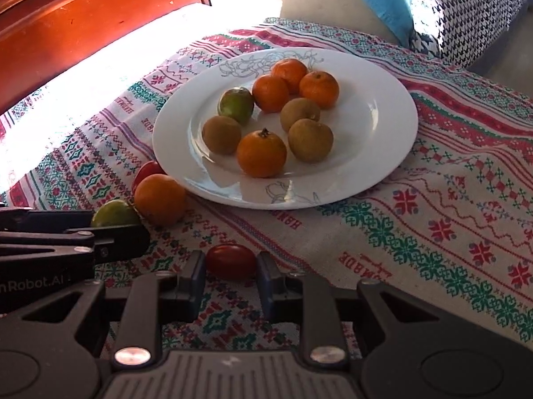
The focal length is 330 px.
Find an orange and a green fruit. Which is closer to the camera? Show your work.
Orange: pixel (260, 150), depth ≈ 19.7 cm
Green fruit: pixel (238, 102), depth ≈ 24.1 cm
Depths: 19.7 < 24.1
Closer to the camera: orange
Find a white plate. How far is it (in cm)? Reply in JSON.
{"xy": [373, 115], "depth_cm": 22.6}
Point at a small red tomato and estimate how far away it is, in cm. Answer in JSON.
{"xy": [233, 262], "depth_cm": 14.4}
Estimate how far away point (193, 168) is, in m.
0.220
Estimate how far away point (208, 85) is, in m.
0.296
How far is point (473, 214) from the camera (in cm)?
15.8
